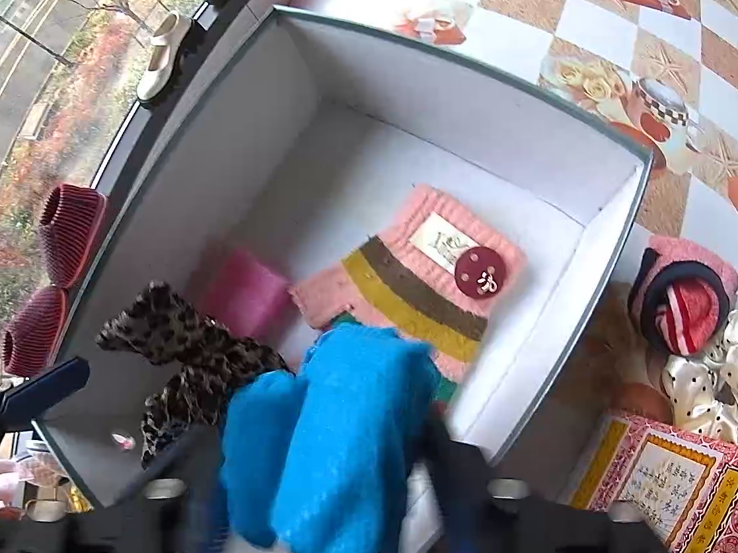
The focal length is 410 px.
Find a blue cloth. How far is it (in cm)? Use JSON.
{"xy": [338, 511], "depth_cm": 8.0}
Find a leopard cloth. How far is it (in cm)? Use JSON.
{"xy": [162, 326], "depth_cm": 18.1}
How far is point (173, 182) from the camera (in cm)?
19.2
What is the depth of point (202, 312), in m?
0.257
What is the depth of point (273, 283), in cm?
23.5
